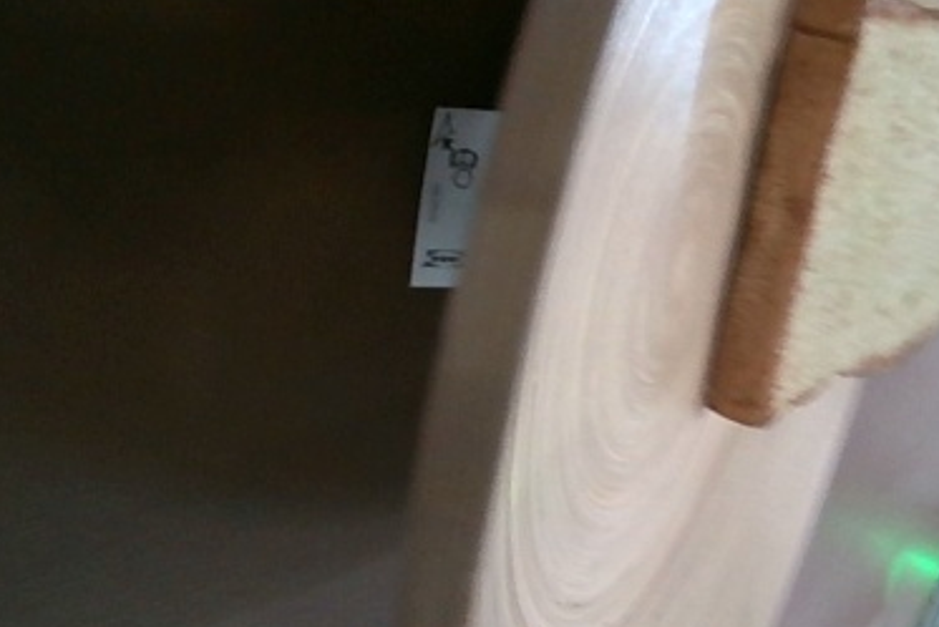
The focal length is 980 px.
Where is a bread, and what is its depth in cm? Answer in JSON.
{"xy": [902, 101], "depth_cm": 20.1}
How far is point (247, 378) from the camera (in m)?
0.17
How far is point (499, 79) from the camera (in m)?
0.19
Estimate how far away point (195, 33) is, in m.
0.14
